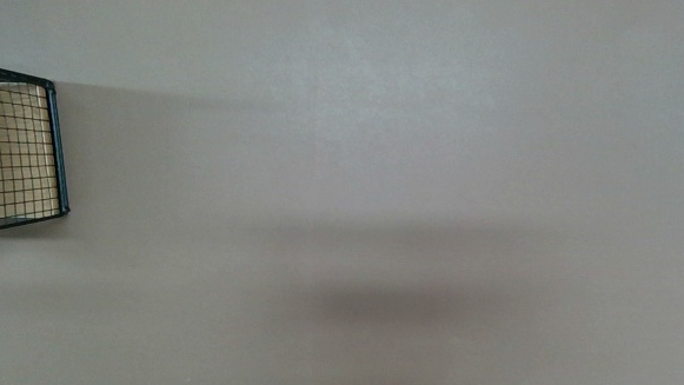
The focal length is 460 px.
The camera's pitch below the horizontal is 83 degrees.
